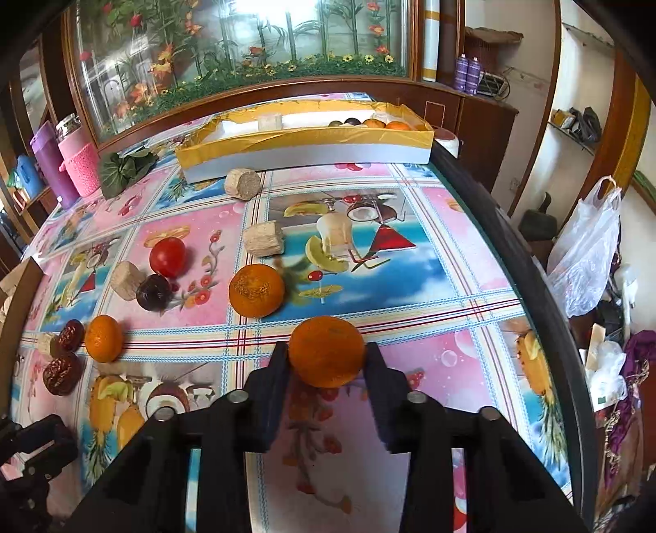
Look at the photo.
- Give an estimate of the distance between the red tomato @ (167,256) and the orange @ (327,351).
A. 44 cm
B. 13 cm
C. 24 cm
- B.
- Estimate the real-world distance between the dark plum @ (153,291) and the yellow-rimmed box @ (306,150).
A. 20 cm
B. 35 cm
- A.
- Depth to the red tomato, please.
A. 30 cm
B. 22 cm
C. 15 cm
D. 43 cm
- C.
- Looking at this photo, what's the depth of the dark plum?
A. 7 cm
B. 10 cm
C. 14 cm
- C.
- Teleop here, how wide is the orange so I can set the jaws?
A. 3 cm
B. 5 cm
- A.
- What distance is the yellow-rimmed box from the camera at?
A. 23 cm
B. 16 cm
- A.
